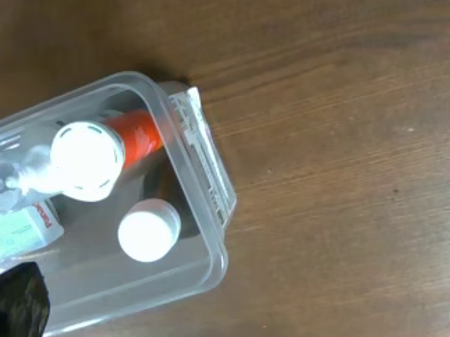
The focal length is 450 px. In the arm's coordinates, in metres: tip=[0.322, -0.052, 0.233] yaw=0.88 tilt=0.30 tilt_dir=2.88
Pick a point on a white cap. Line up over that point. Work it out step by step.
White cap: at (151, 222)
Going straight down, the gripper lands at: (310, 119)
Error right in the image ≈ -0.078 m
Error up in the image ≈ -0.040 m
Image right, in the arm's axes = (cos(yaw), sin(yaw)) = (cos(0.88), sin(0.88)) = (0.637, 0.771)
Image up, in the arm's axes = (-sin(yaw), cos(yaw)) = (-0.771, 0.637)
Move = error right × image right + error up × image up = -0.078 × (0.637, 0.771) + (-0.040) × (-0.771, 0.637) = (-0.019, -0.086) m
New position = tip + move = (0.322, -0.052) + (-0.019, -0.086) = (0.303, -0.138) m
Length of the move = √((-0.019)² + (-0.086)²) = 0.088 m
Already lined up (within 0.02 m)? 0.088 ≥ 0.02, so no
